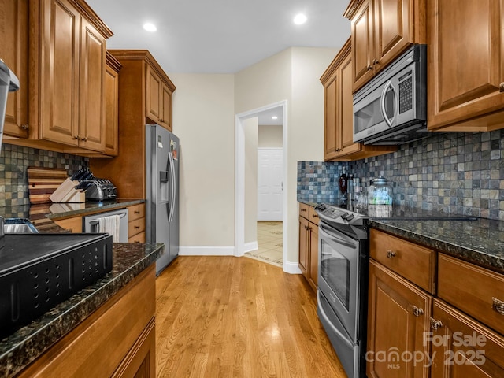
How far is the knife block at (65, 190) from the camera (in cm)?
241.2
